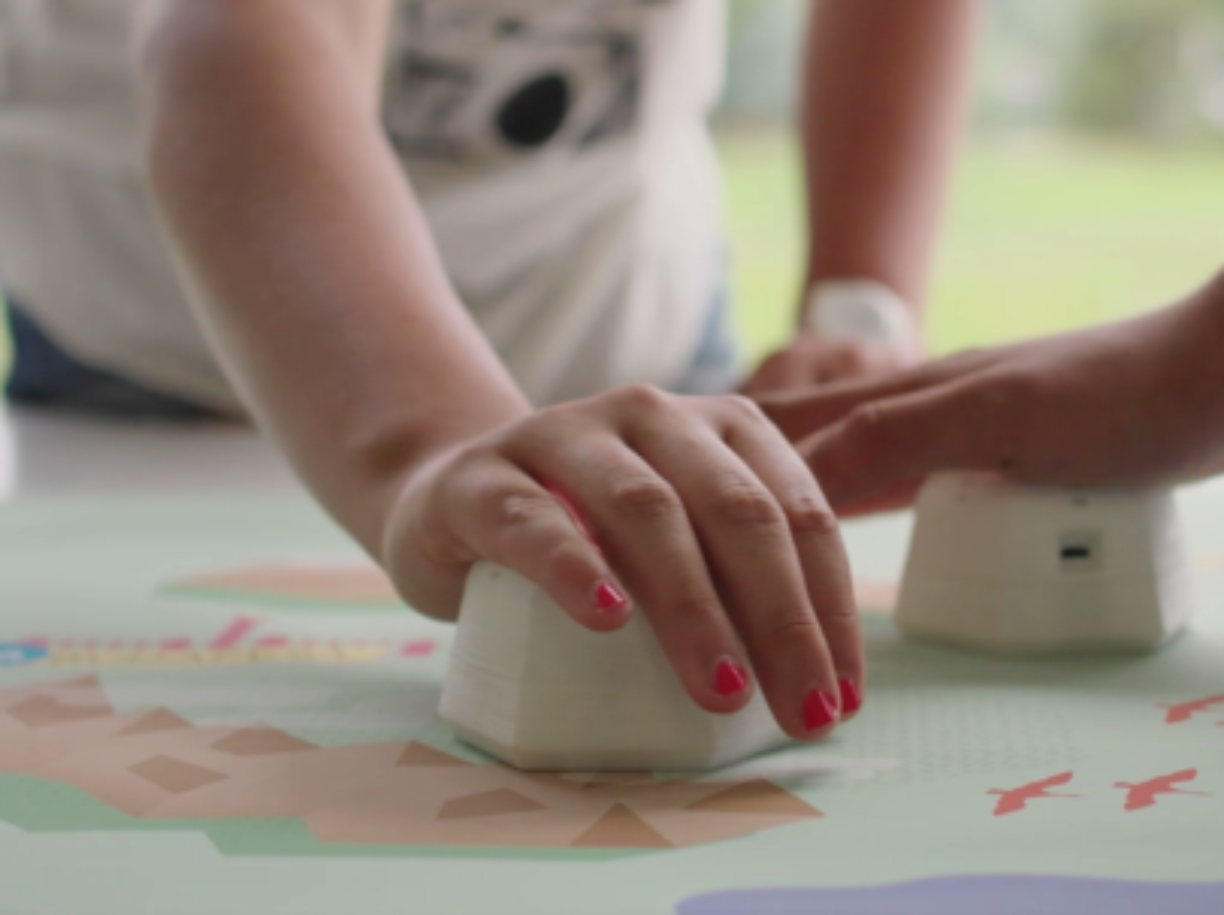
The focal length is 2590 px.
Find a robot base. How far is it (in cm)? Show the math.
Pixel: (581, 693)
Endpoints: (454, 647), (775, 747)
Span in the image = √((775 - 454)² + (747 - 647)²) = 336 px
True span ≈ 7.5 cm
Distance = focal length · true span / span in the image = 2590 · 7.5 / 336 = 57.8 cm
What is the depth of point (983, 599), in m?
0.686
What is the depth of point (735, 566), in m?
0.571
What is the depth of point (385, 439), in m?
0.642
